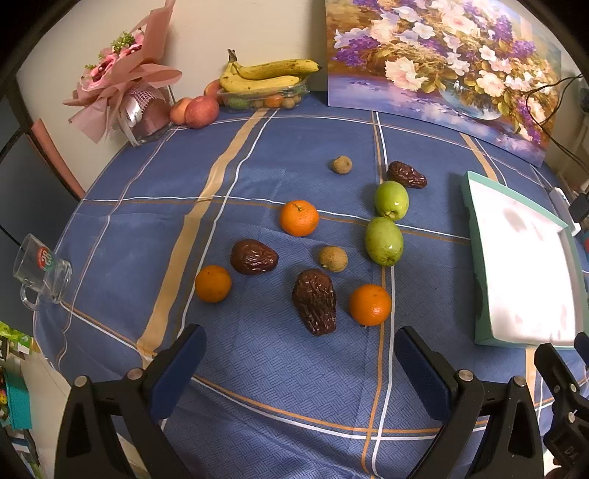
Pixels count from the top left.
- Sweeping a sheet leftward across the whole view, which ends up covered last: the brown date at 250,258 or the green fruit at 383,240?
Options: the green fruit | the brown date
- the brown date
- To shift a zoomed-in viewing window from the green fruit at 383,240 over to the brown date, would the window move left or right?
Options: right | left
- left
